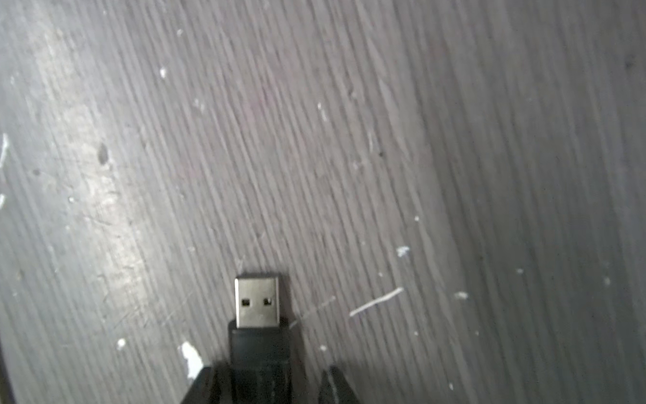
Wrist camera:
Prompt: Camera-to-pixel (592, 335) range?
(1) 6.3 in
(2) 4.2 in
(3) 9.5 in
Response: 2

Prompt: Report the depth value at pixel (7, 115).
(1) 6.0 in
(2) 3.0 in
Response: 2

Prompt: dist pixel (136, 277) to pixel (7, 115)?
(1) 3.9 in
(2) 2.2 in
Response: 2

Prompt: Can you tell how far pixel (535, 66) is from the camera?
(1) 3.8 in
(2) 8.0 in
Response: 1

